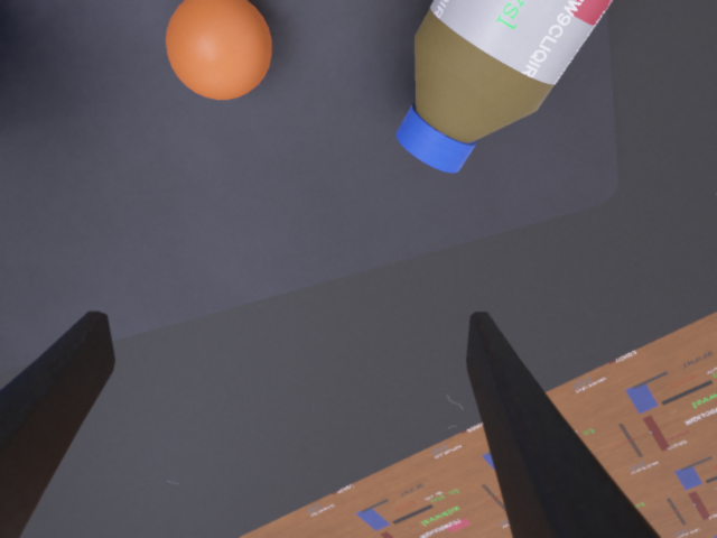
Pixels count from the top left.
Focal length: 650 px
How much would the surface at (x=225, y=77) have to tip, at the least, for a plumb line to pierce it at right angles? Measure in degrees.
21°

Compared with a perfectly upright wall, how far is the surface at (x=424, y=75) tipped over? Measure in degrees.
19°

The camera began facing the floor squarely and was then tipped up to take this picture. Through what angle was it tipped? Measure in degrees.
35°

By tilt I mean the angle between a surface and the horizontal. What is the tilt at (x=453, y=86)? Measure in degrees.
43°

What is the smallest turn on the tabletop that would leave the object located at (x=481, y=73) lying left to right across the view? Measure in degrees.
63°

